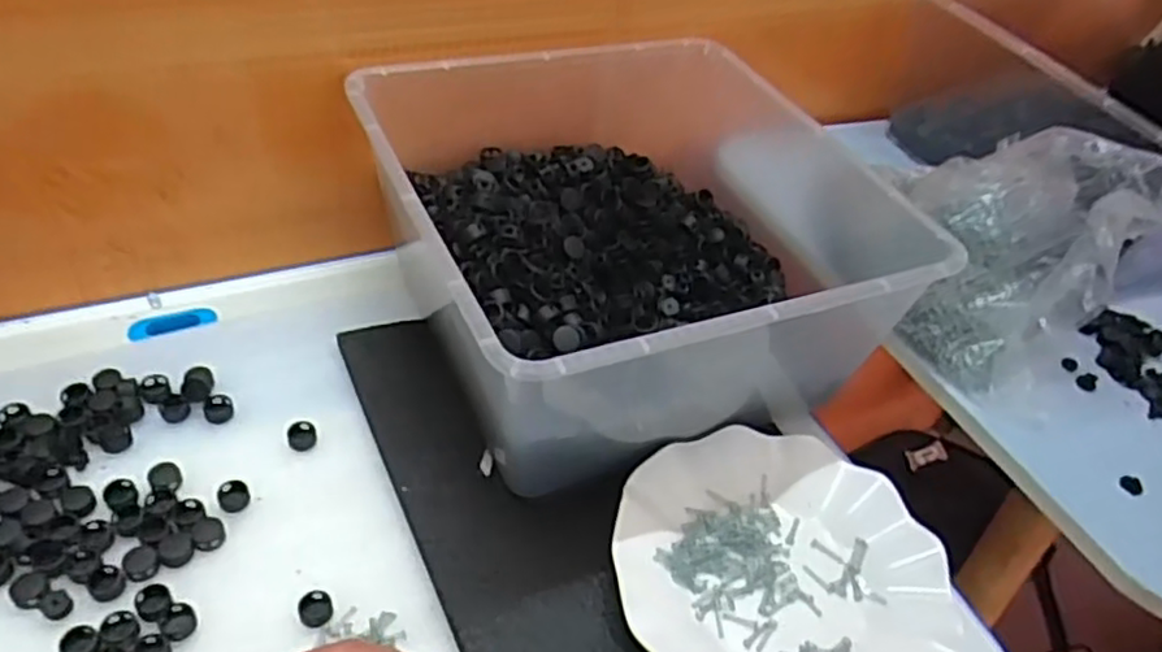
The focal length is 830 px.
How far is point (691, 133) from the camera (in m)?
0.480
